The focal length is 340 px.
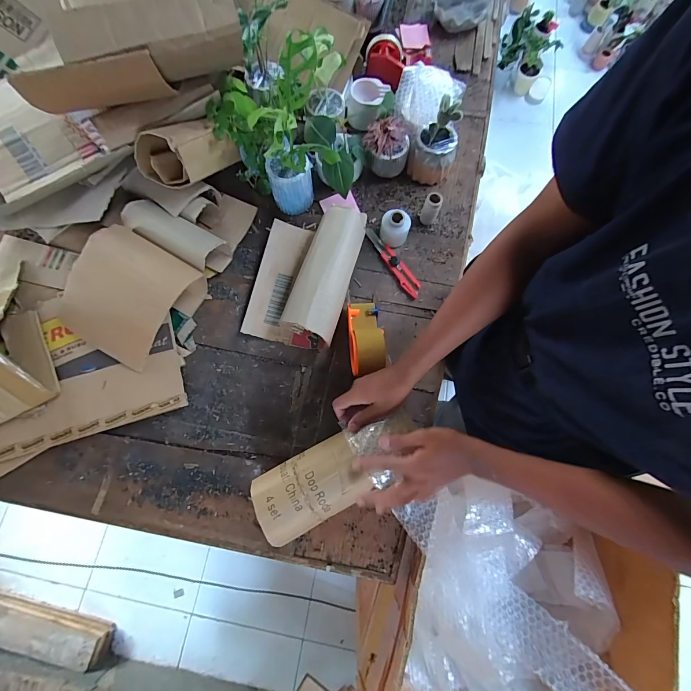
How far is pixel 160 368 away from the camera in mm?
637

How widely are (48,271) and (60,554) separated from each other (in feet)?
4.250

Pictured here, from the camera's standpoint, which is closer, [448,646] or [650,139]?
[650,139]

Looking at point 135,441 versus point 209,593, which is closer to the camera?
point 135,441

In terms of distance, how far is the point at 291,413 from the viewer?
63.8 cm

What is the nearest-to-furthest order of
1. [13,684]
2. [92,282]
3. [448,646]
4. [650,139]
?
[650,139] < [92,282] < [448,646] < [13,684]

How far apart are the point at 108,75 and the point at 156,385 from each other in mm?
505

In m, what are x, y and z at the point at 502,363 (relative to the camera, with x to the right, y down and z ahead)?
(0.215, 0.024, 0.461)

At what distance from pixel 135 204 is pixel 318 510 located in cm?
66.4

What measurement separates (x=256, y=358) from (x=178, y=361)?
147mm

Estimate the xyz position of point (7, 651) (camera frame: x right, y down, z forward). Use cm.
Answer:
(-106.4, 96.4, 105.9)

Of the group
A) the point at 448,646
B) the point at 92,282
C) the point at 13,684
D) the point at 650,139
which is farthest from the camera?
the point at 13,684

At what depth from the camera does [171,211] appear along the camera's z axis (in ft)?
2.241

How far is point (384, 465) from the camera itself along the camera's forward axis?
0.482m

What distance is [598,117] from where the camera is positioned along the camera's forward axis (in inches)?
11.46

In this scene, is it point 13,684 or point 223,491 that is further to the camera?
point 13,684

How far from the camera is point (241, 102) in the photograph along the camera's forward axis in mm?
702

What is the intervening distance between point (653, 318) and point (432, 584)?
66.7cm

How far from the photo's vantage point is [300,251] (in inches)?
28.37

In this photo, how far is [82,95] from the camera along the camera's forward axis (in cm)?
54.9

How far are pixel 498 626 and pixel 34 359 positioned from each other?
0.973 m

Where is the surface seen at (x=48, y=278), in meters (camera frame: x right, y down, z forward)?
(-0.608, -0.138, 0.688)

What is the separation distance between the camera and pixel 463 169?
80.0cm
